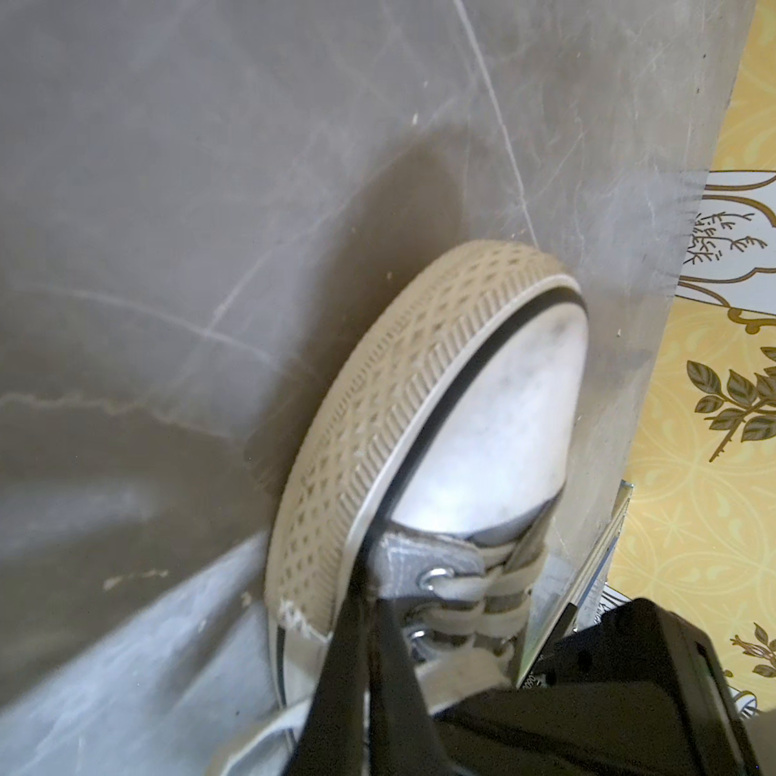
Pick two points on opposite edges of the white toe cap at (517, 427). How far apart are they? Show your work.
Real size ≈ 5.6 cm
Edges: (456, 536), (583, 313)
Apparent size = sqrt((583 - 456)^2 + (536 - 313)^2) = 257 px
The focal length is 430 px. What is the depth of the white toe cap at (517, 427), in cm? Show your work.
Distance from the camera = focal length * real size / apparent size = 430 * 5.6 / 257 = 9.4 cm
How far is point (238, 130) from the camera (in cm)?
7.4
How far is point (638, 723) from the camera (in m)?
0.109
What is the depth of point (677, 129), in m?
0.275
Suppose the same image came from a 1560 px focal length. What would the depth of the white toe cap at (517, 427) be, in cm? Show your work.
Distance from the camera = focal length * real size / apparent size = 1560 * 5.6 / 257 = 34.0 cm
